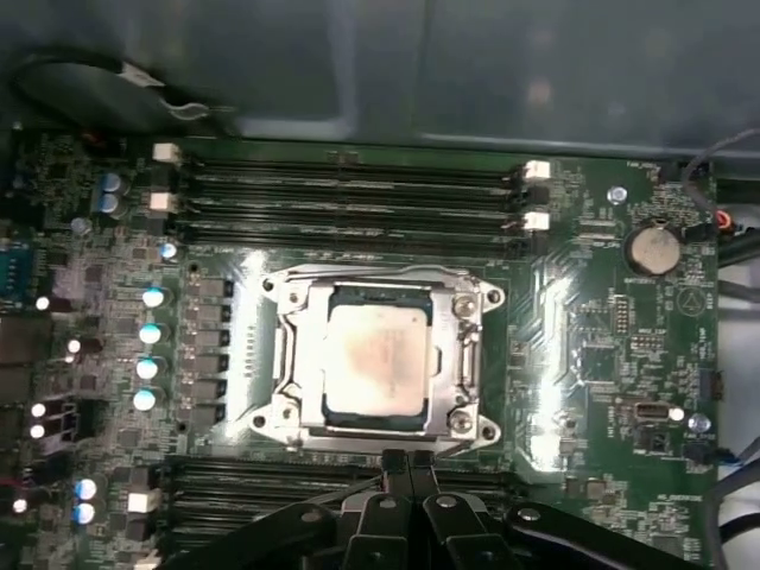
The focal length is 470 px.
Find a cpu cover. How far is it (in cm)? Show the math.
Position in the image: (457, 344)
Endpoints: (274, 355), (480, 362)
Size in pixels = sqrt((480 - 274)^2 + (362 - 355)^2) = 206 px
Actual size ≈ 8.3 cm
Depth = focal length * actual size / size in pixels = 470 * 8.3 / 206 = 18.9 cm
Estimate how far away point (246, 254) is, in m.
0.198
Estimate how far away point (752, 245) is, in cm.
20.7
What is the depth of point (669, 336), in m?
0.196
